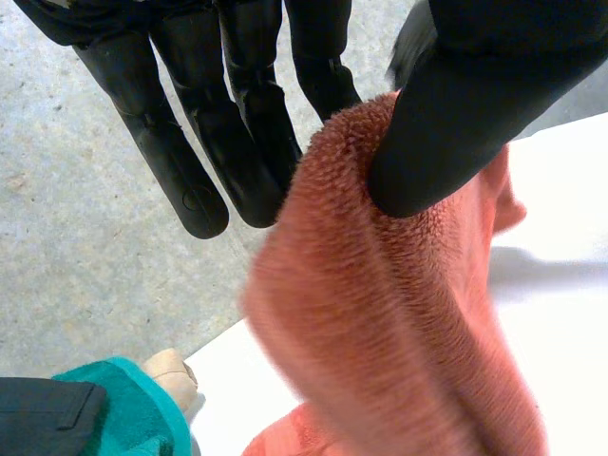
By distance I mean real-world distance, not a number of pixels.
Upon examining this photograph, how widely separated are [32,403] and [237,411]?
0.648 feet

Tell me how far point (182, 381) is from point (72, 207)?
0.38m

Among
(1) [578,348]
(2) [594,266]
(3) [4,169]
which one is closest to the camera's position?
(1) [578,348]

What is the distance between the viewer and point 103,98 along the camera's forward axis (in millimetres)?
648

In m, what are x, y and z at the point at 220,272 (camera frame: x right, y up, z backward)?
(-0.163, -0.079, -0.723)

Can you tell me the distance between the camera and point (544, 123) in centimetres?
107.9

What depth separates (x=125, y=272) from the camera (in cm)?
65.9

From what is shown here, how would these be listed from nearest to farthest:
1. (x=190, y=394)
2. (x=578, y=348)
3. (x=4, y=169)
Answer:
(x=578, y=348) < (x=190, y=394) < (x=4, y=169)

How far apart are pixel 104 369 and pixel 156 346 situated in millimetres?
266

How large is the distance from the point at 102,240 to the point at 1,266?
0.15m

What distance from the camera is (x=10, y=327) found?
59.4 centimetres

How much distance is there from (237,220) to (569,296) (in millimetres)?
559

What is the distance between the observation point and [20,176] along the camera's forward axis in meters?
0.60

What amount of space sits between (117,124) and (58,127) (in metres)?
0.09

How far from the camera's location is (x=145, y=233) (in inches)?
26.47

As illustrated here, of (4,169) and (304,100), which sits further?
(304,100)

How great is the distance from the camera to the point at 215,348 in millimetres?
663

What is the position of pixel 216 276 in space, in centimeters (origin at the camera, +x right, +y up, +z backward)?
(-17.1, -8.8, -72.0)

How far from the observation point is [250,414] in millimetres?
400

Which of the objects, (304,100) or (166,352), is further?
(304,100)

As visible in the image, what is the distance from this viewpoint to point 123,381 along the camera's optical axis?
403 mm

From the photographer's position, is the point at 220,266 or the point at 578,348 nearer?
the point at 578,348

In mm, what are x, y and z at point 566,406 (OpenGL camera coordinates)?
(172, -115, -243)
